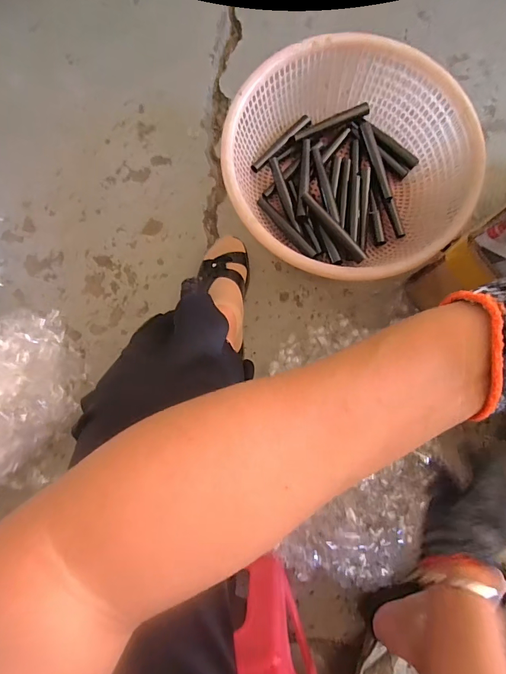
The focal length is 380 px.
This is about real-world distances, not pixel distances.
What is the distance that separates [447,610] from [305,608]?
1.209 feet

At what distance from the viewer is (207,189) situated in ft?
2.345

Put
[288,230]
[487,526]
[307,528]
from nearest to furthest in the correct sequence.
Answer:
[487,526]
[307,528]
[288,230]

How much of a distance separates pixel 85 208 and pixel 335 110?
50.7 cm

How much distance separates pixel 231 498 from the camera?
0.150 m

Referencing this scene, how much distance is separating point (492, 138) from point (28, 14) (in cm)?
94.6

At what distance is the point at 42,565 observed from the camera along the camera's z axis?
0.136 metres

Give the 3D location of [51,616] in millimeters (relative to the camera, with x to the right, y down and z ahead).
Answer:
(-69, 95, 129)

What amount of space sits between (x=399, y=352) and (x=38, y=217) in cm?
73.7

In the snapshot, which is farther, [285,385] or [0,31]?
[0,31]

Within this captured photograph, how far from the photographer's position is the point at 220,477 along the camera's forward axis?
150mm

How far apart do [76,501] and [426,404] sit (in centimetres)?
15.1

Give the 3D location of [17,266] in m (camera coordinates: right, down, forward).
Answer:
(-0.424, -0.127, 0.682)

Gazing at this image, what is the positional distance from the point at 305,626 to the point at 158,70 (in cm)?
103.9

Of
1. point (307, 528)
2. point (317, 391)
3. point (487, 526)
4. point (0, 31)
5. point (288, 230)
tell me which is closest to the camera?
point (317, 391)

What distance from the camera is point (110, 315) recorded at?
68.0 centimetres

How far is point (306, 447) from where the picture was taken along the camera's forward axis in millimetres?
160

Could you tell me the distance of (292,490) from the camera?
0.158 m

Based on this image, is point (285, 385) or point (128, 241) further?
point (128, 241)

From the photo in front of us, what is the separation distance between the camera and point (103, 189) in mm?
707

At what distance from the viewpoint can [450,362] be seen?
167 mm

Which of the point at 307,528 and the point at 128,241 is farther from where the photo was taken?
the point at 128,241

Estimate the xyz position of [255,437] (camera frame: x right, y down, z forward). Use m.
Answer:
(0.001, 0.042, 0.159)
